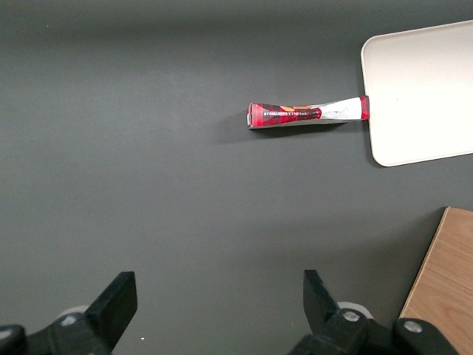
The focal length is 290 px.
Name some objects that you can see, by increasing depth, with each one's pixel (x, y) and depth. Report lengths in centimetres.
- brown wooden block: [441, 293]; 55.7 cm
- white tray: [418, 83]; 59.1 cm

